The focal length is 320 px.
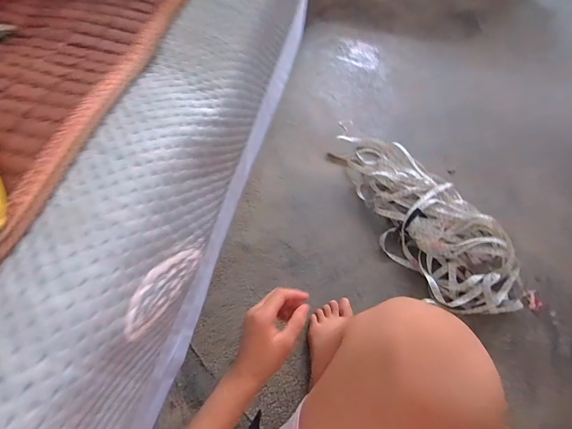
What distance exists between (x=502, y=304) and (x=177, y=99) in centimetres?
62.5

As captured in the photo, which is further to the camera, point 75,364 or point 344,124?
point 344,124

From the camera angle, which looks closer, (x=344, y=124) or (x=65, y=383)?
(x=65, y=383)

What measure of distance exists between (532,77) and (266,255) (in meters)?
0.96

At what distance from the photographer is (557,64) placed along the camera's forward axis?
85.7 centimetres

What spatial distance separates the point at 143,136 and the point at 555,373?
698mm

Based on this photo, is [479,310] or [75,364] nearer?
[75,364]

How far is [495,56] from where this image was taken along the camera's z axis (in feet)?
3.48

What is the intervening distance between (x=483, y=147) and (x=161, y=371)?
804mm

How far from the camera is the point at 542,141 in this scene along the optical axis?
0.95 m

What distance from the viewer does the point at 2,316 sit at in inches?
7.08

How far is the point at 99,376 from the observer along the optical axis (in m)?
0.20

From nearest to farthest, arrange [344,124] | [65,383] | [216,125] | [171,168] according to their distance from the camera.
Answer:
[65,383], [171,168], [216,125], [344,124]

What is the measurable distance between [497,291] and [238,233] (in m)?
0.50

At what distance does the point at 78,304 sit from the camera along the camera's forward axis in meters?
0.19

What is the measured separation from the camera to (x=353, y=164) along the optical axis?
77.2cm

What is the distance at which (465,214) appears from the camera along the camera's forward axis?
62.9 cm

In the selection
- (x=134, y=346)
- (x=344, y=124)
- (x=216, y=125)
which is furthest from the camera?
(x=344, y=124)

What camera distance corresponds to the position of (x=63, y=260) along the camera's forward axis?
7.89 inches

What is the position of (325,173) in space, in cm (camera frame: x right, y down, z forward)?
(9.4, -9.9, 76.1)

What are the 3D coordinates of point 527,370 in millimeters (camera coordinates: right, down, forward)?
(411, 267, 541)

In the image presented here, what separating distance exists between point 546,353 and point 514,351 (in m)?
0.04

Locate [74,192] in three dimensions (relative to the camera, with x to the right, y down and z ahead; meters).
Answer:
(-0.149, -0.016, 0.224)
